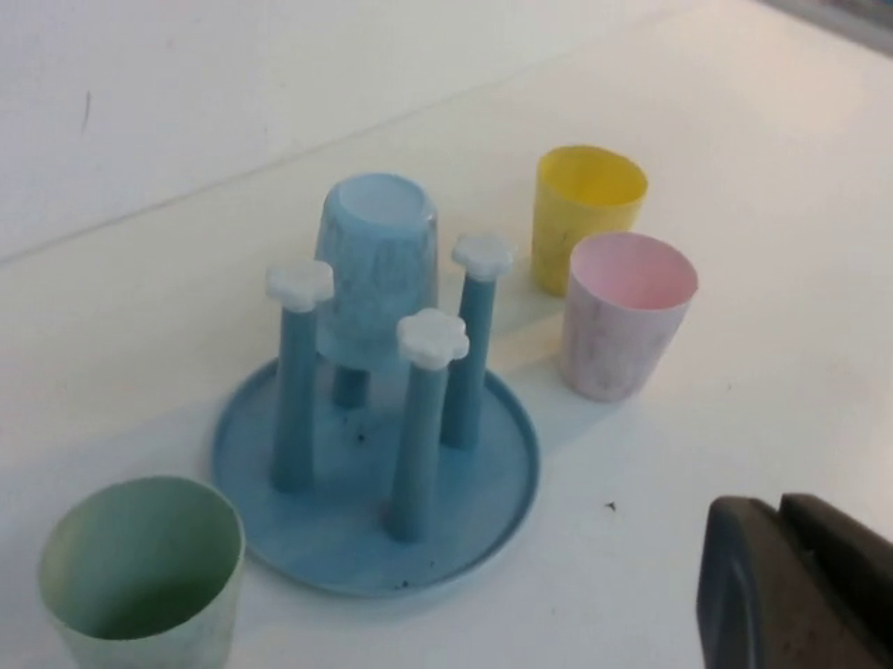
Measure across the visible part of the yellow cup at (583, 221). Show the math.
Physical size ≈ 7.1 cm
Edge pixels: (533, 217), (630, 225)
Apparent size = √((630 − 533)² + (225 − 217)²) = 97 px
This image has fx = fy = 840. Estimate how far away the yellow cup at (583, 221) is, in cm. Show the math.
Distance from the camera = focal length × physical size / apparent size = 840 × 7.1 / 97 = 61.5 cm
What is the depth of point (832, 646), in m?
0.076
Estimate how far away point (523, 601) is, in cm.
43.7
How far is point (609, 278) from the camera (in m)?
0.554
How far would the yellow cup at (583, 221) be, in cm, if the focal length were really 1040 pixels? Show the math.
Distance from the camera = focal length × physical size / apparent size = 1040 × 7.1 / 97 = 76.1 cm
